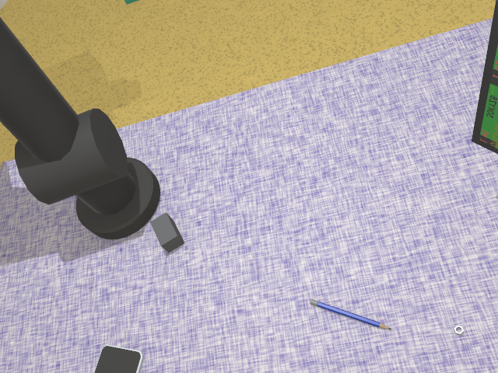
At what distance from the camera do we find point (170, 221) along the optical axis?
31.21 inches

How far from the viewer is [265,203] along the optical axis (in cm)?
79.5

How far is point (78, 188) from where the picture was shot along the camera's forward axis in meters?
0.73

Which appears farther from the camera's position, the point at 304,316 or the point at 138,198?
the point at 138,198

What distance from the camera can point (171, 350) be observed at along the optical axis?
2.368 ft

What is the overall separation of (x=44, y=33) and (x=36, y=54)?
0.15m

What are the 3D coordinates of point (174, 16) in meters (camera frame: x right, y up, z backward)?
(-0.370, 0.847, -2.515)

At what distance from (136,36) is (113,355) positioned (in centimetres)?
207.8

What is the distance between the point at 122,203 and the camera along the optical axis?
2.666 feet

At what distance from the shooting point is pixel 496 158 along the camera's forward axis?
2.380 feet

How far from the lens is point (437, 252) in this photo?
684 millimetres

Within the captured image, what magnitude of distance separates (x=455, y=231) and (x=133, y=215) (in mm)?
484

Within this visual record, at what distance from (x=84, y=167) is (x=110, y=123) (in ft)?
0.33

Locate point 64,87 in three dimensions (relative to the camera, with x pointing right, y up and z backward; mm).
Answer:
(-908, 489, -2488)

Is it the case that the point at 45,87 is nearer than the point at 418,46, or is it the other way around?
the point at 45,87

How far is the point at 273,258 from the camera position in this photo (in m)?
0.75

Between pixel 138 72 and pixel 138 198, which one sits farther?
pixel 138 72
